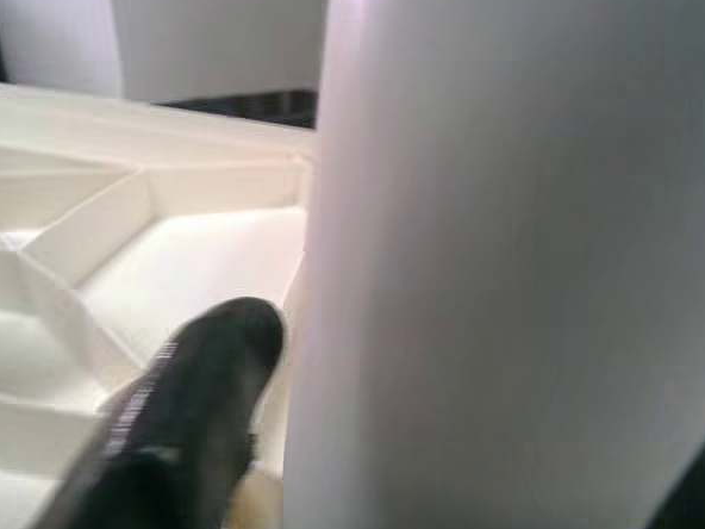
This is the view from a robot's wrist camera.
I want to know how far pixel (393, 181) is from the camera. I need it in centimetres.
5.1
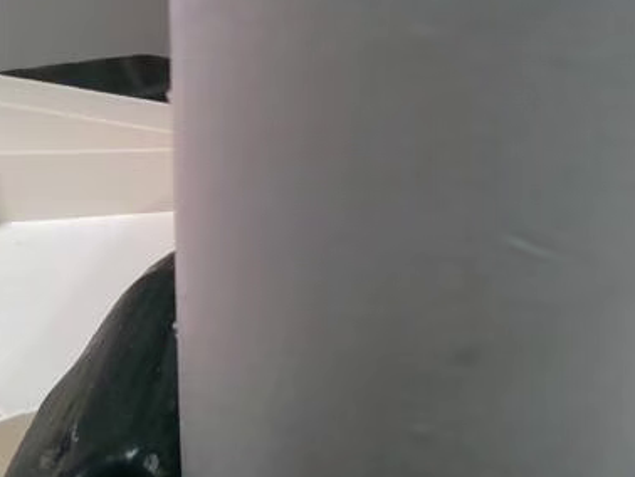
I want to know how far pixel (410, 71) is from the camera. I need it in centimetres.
4.8
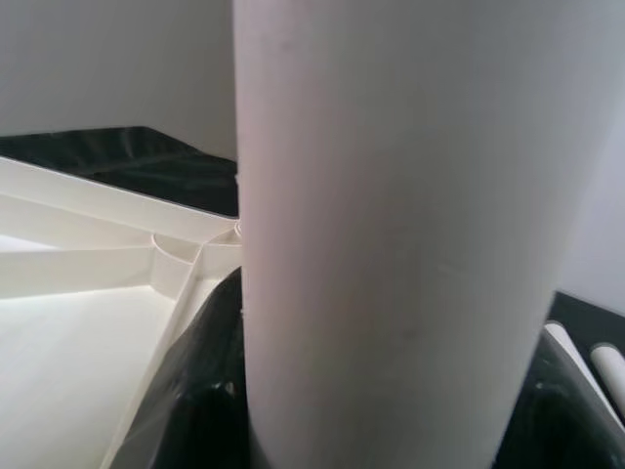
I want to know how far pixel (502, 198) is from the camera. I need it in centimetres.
4.9
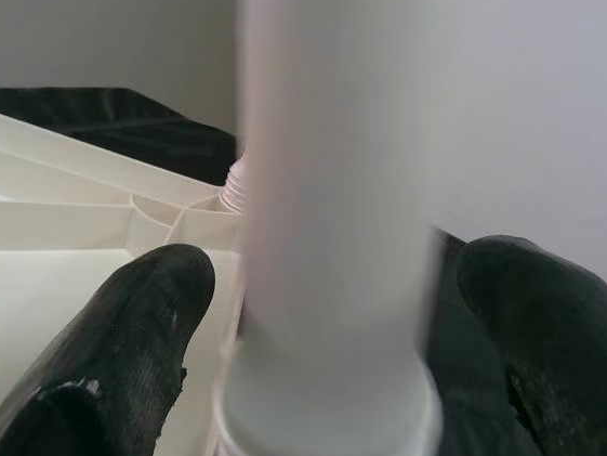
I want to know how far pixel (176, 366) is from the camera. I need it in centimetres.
7.9
